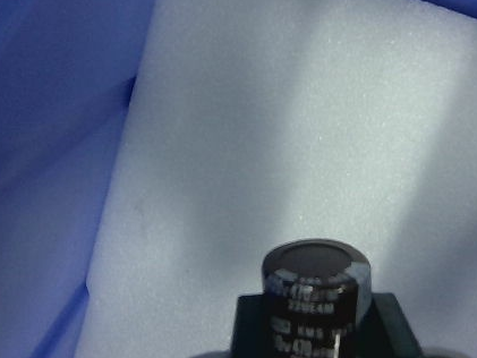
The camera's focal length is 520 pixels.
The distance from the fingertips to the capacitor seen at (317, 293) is 0.036 m.
